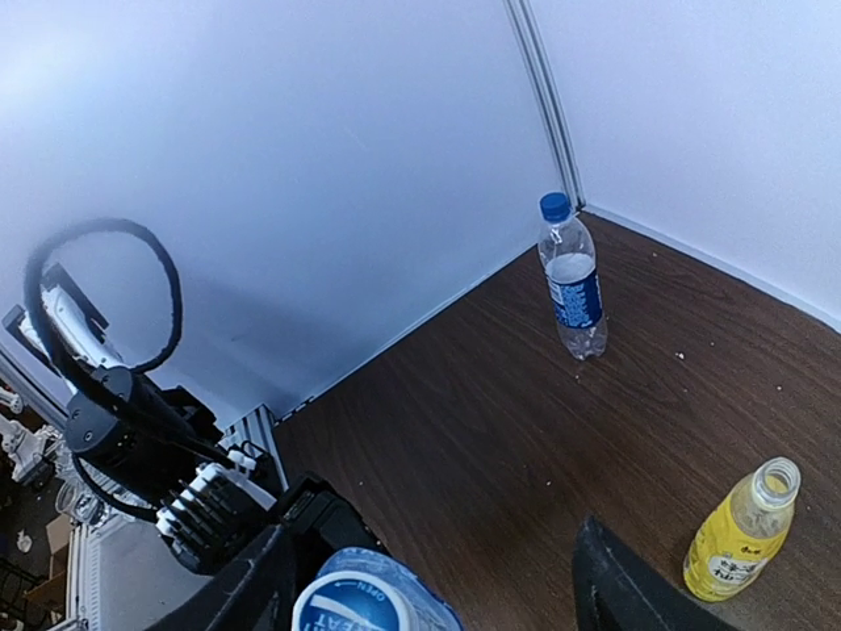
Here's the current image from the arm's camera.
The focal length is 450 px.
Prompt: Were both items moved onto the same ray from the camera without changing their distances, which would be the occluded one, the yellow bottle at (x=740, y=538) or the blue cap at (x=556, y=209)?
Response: The blue cap.

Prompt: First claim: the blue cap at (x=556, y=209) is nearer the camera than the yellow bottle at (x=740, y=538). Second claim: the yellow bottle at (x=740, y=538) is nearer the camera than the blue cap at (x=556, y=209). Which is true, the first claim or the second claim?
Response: The second claim.

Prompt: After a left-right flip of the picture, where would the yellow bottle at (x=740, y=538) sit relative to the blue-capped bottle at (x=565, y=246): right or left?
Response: Left.

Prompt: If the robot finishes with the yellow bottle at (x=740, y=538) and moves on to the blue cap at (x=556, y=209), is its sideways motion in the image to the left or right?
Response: Left.

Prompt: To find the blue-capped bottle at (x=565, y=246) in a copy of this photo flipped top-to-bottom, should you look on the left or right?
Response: Right.

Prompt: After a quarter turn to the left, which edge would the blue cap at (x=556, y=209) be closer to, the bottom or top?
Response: Top.

